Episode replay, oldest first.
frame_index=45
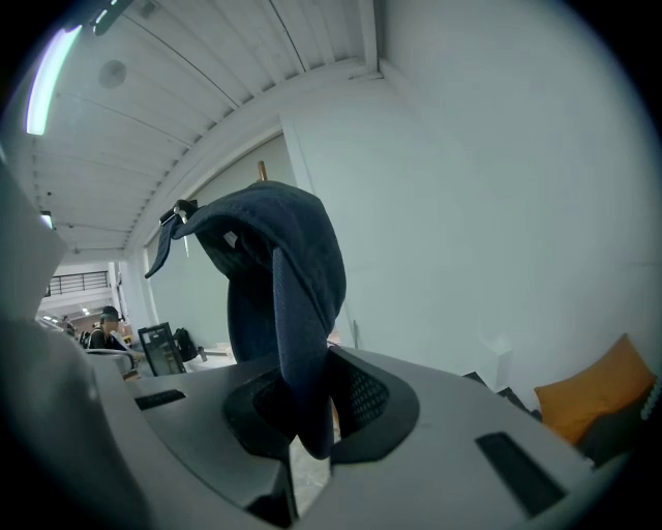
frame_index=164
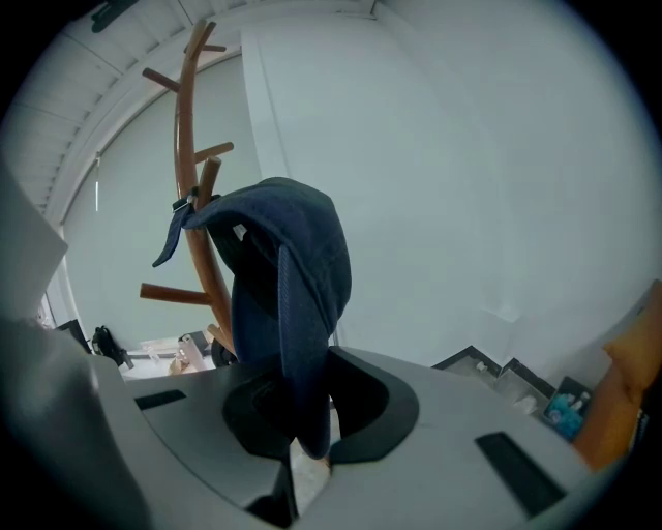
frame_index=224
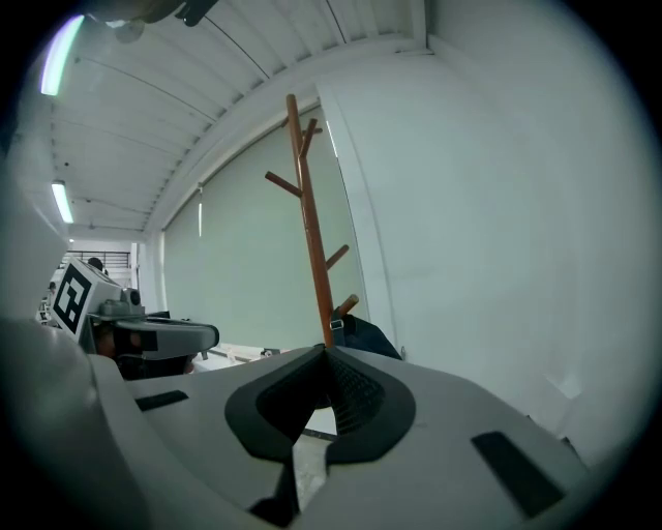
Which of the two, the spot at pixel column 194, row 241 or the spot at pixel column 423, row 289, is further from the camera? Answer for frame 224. The spot at pixel column 194, row 241.
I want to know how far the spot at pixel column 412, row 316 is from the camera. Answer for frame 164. 67.0 cm.
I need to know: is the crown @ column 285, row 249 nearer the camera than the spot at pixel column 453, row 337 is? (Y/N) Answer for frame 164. Y.
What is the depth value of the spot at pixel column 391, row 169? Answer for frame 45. 83.4 cm.
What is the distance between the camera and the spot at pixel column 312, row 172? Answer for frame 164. 52.7 cm.
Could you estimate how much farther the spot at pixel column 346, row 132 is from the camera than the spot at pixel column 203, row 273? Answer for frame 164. 32.9 cm.
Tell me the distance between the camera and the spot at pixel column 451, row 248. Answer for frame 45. 77.9 cm.
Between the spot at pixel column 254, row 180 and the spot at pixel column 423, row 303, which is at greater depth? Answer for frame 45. The spot at pixel column 254, row 180.
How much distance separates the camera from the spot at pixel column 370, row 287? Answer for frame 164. 62.5 cm.
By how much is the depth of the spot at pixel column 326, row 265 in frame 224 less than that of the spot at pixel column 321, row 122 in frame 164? 16.0 cm.
